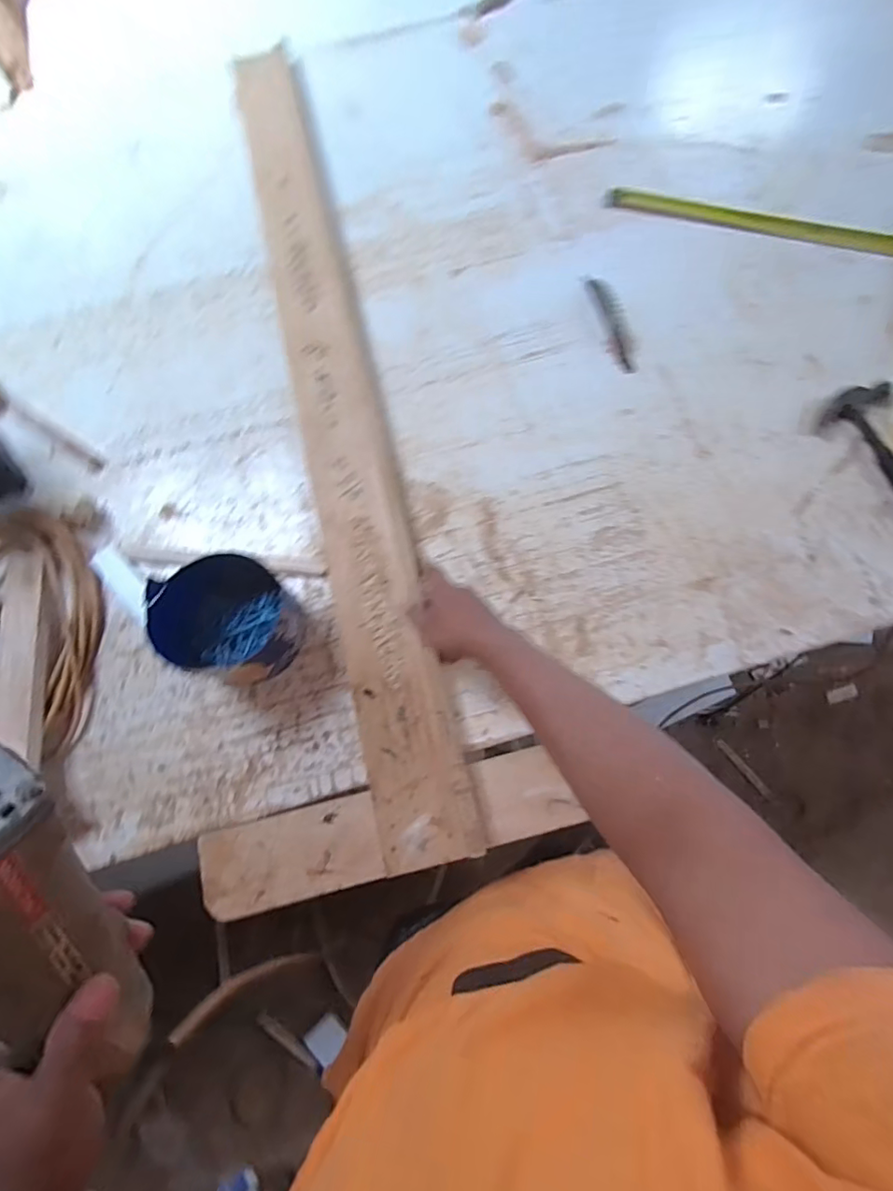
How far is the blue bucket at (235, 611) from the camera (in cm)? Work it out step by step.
Opposite edges: (144, 622), (306, 622)
Actual size ≈ 17.7 cm
Size in the image = 306 - 144 = 162 px
Focal length ≈ 530 px
Distance = focal length · actual size / size in the image = 530 · 17.7 / 162 = 57.9 cm
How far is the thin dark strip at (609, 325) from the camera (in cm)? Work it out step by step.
Opposite edges: (593, 278), (632, 373)
Actual size ≈ 14.2 cm
Size in the image = √((632 - 593)² + (373 - 278)²) = 103 px
Distance = focal length · actual size / size in the image = 530 · 14.2 / 103 = 73.1 cm
